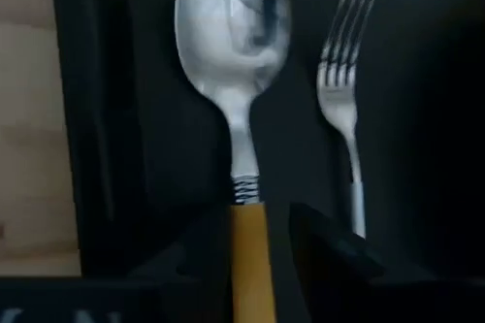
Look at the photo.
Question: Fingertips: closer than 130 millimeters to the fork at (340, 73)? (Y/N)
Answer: Y

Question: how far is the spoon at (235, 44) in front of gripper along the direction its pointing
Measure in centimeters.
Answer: 2.4 centimeters

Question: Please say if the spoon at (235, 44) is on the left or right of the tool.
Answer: left

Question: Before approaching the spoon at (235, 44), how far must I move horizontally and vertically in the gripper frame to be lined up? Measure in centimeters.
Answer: 1.0 centimeters to the left and 5.7 centimeters up

